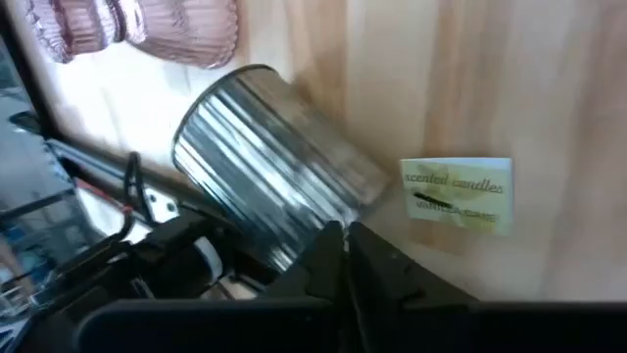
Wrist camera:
(1) Give your best guess for how wide the small printed label seen at (x=456, y=191) is.
Solution: Approximately 57 mm
(2) How far away does the small printed label seen at (x=456, y=191) sit from the point where this was shot?
Solution: Approximately 179 mm
